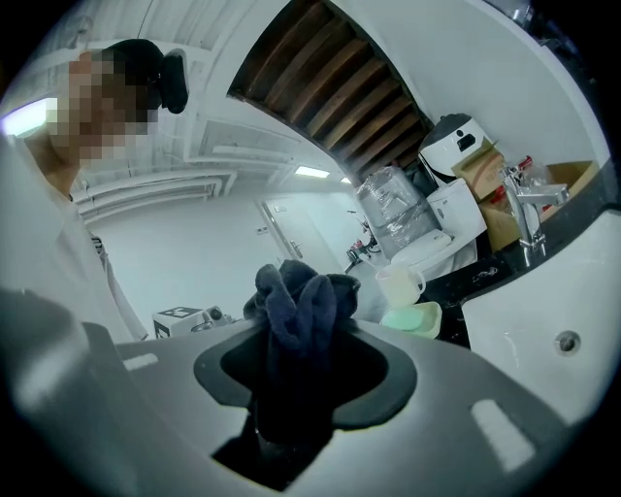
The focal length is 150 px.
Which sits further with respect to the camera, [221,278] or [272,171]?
[272,171]

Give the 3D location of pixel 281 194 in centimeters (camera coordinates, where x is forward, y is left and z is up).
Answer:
(282.2, 52.0, 100.9)

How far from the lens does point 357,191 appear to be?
1.280 m

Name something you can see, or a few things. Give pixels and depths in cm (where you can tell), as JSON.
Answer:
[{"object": "bunched dark blue cloth", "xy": [297, 315], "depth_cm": 7.9}, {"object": "faucet", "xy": [524, 210]}]

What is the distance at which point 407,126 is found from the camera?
4.360 feet

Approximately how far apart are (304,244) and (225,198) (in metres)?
1.494

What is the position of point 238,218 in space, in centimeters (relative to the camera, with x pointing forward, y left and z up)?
(203.4, 102.8, 38.7)

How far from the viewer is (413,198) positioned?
102.0cm

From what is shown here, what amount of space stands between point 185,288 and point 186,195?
45.41 inches

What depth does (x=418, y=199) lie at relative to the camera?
3.314ft

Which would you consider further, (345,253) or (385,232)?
(345,253)

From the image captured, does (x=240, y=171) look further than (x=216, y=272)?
Yes

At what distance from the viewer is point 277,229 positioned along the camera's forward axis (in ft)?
7.786

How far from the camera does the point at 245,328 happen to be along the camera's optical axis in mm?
74

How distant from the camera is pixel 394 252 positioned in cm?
121.5

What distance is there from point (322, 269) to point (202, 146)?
257.9 centimetres

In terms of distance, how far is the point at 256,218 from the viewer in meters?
2.233

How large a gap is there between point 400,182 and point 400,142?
1.217 metres
